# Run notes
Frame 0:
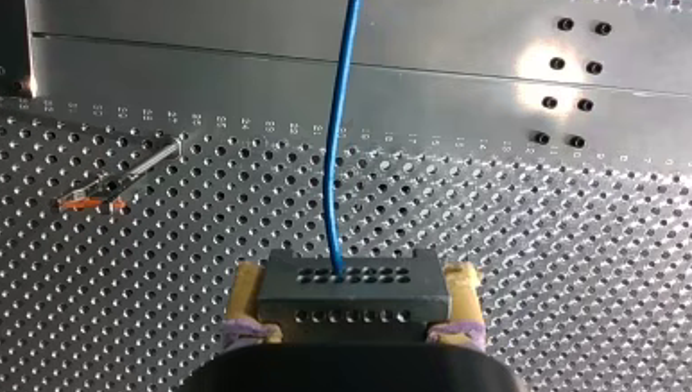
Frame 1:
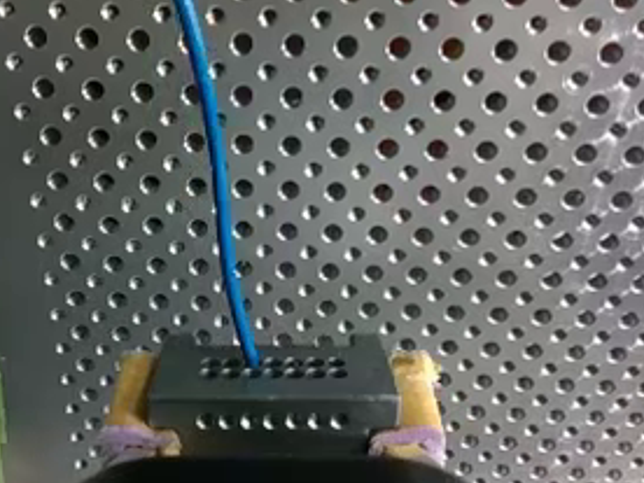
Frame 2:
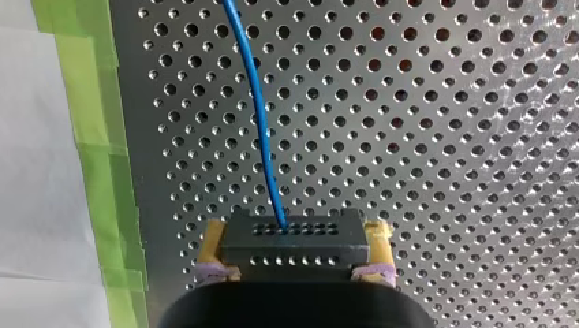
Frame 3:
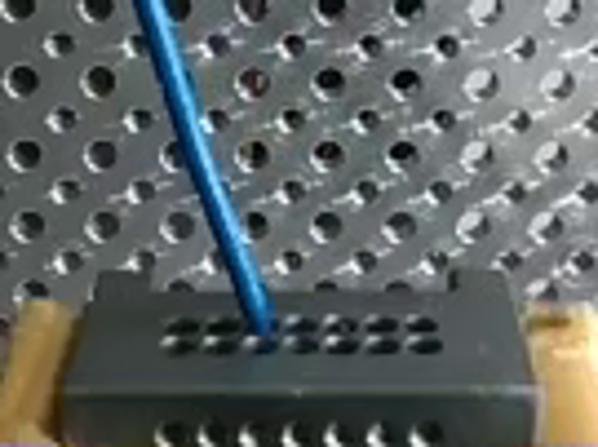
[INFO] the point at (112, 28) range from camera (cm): 33.5
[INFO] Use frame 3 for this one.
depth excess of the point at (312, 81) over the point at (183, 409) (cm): 23.6
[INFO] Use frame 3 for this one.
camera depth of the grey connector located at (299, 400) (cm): 10.5
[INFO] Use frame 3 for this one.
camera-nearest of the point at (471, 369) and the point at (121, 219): point at (471, 369)
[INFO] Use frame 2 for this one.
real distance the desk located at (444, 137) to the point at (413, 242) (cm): 9.9
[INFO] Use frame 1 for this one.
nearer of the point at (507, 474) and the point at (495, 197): point at (495, 197)
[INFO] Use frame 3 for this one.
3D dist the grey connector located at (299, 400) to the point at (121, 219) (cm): 25.1
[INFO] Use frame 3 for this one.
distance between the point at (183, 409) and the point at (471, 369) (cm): 2.3
